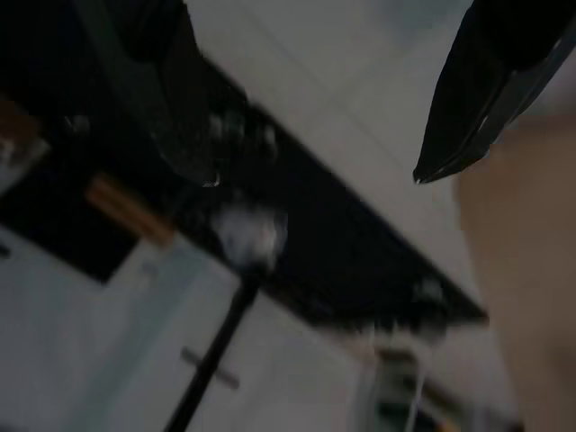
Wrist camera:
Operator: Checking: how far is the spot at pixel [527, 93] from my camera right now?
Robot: around 69 mm
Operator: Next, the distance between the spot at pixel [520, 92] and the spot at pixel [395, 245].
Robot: around 1130 mm
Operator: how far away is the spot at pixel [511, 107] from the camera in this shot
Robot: around 71 mm
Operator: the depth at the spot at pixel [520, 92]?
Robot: around 69 mm
